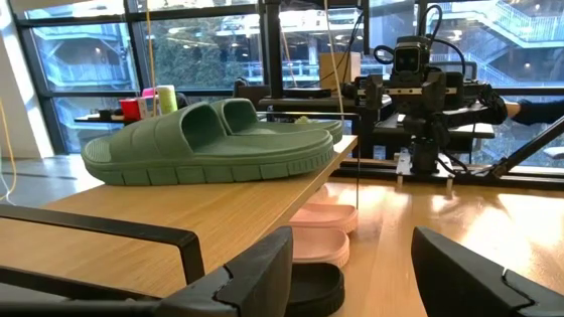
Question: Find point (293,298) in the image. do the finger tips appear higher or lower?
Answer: higher

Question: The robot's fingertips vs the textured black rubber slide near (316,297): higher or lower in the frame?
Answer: higher

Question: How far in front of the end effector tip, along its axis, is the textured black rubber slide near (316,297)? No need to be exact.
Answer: 7 in

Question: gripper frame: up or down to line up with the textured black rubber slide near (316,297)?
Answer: down

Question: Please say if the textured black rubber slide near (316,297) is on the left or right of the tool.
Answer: left

